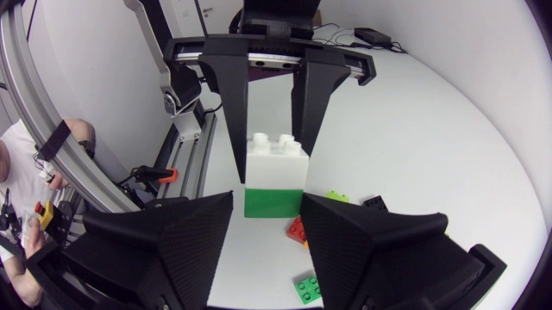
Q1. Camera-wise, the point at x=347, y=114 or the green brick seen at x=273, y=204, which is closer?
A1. green brick seen at x=273, y=204

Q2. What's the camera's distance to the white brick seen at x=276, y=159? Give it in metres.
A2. 0.098

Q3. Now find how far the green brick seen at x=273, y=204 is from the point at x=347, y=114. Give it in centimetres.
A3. 40.6

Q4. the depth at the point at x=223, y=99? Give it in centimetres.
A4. 10.9

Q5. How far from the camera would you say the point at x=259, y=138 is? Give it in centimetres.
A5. 10.8

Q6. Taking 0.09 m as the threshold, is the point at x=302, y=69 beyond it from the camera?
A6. Yes.

